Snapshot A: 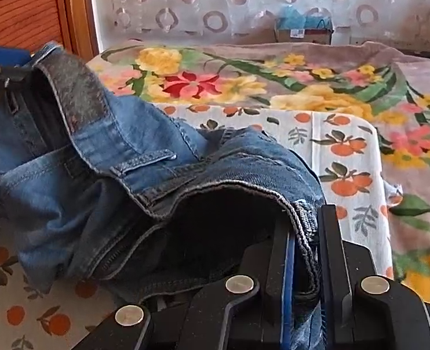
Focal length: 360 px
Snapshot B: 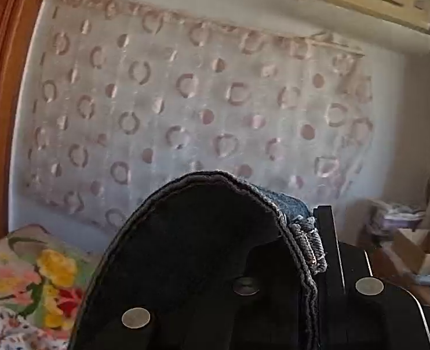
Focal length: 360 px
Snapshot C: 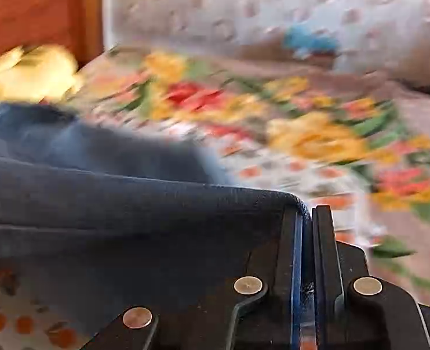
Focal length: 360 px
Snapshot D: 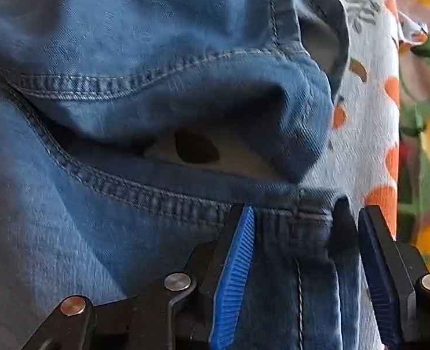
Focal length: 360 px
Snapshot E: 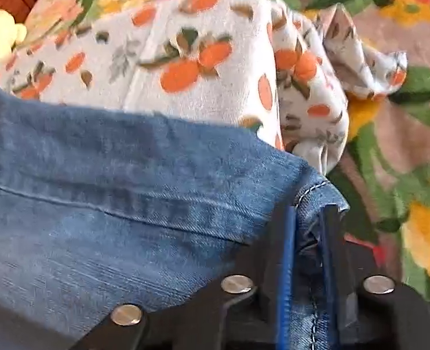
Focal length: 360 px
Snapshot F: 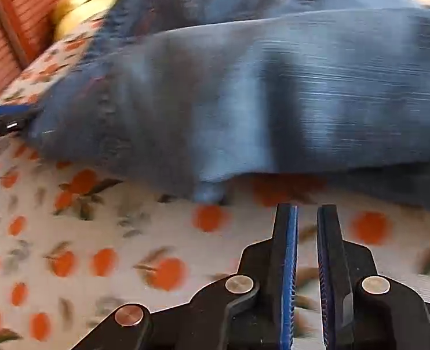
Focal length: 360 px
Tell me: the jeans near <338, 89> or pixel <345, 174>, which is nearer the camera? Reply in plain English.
Between the jeans near <338, 89> and pixel <345, 174>, the one that comes first in depth is the jeans near <338, 89>.
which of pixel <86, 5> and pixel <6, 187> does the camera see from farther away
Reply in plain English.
Between pixel <86, 5> and pixel <6, 187>, the more distant from the lens is pixel <86, 5>.
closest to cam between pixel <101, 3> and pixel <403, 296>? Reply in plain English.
Looking at pixel <101, 3> and pixel <403, 296>, what sits nearer the lens is pixel <403, 296>.
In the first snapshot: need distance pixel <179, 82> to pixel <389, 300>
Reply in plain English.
Pixel <179, 82> and pixel <389, 300> sit about 111.6 centimeters from each other.
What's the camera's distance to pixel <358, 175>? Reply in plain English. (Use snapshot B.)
Pixel <358, 175> sits 219.2 centimeters from the camera.
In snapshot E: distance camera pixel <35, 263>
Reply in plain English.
Measured from the camera, pixel <35, 263> is 15.4 centimeters away.
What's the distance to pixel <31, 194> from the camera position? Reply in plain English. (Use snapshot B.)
The picture puts pixel <31, 194> at a depth of 238.5 centimeters.
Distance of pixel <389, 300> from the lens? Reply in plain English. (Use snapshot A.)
From the lens, pixel <389, 300> is about 6.7 centimeters away.
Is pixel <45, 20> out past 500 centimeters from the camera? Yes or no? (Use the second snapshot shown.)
No
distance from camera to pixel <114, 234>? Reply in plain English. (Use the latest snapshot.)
Pixel <114, 234> is at a depth of 24.0 centimeters.
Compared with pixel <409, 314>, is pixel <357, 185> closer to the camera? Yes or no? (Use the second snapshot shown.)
No
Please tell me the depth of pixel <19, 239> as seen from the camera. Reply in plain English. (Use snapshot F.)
The camera's distance to pixel <19, 239> comes out to 26.3 centimeters.
